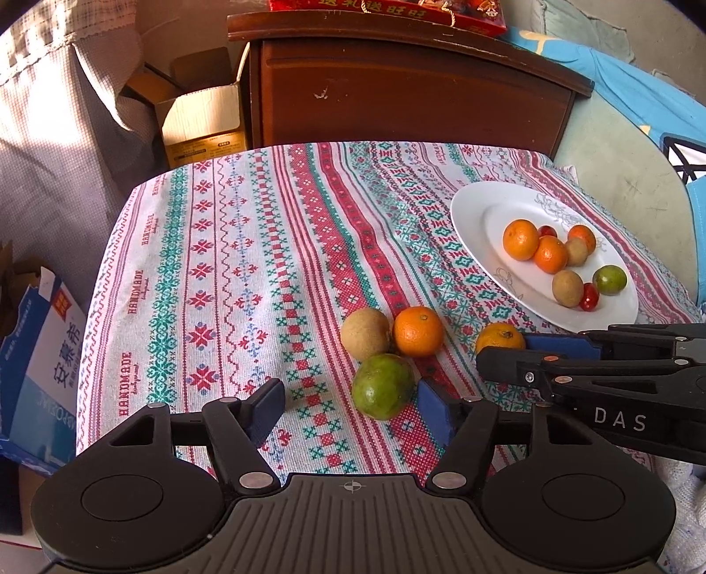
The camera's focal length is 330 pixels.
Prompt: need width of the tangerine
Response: My estimate is 2.9 cm.

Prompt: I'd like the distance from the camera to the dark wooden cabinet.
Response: About 31.1 cm.

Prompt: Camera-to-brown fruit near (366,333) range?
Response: The depth is 16.9 cm.

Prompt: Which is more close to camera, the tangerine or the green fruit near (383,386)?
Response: The green fruit, by the look of it.

